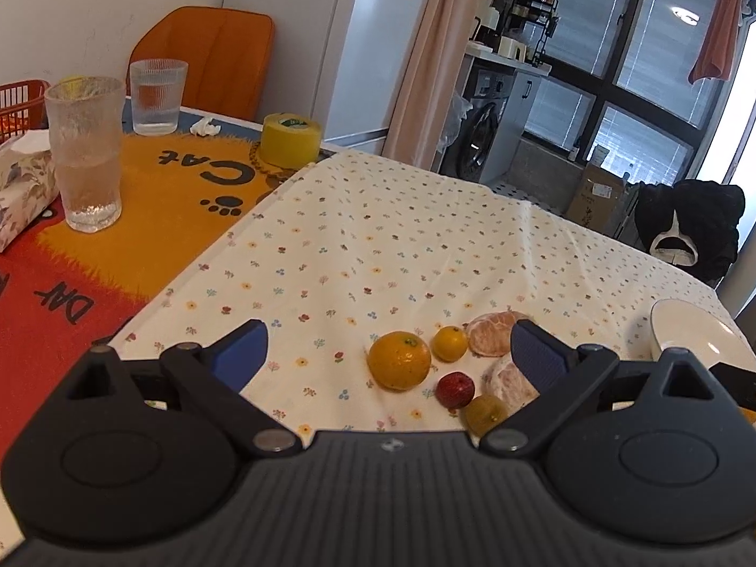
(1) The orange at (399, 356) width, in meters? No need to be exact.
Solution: 0.04 meters
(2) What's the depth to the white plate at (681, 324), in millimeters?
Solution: 360 millimeters
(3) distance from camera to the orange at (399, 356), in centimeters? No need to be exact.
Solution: 23 centimeters
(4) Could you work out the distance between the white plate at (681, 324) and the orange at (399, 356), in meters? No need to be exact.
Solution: 0.35 meters
